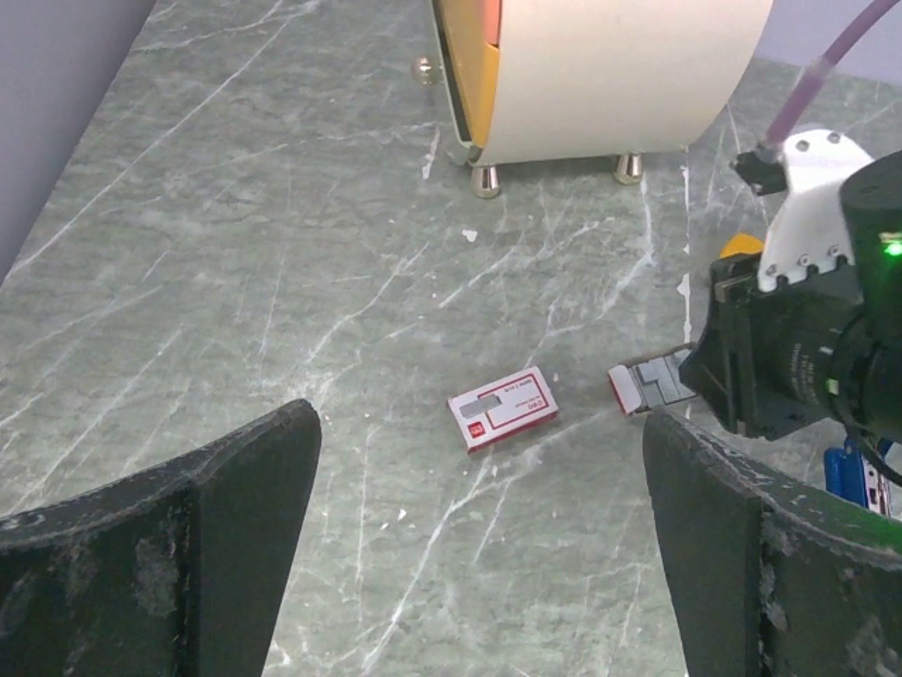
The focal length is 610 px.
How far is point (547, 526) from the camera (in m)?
0.40
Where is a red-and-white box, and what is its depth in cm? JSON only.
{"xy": [508, 405], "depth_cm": 41.9}
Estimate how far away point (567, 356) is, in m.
0.46
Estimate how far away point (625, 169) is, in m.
0.52
